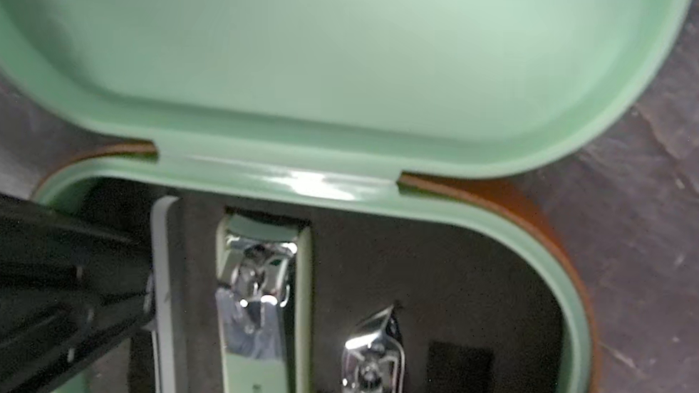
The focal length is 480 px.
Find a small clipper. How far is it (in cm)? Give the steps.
Location: (263, 293)
Edges: (224, 391), (310, 390)
Size in pixels = sqrt((310 - 224)**2 + (391 - 390)**2) = 86 px
Real size ~ 1.8 cm
Depth = focal length * real size / size in pixels = 480 * 1.8 / 86 = 10.0 cm
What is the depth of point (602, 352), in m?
0.096
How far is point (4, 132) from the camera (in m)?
0.113
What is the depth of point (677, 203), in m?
0.087
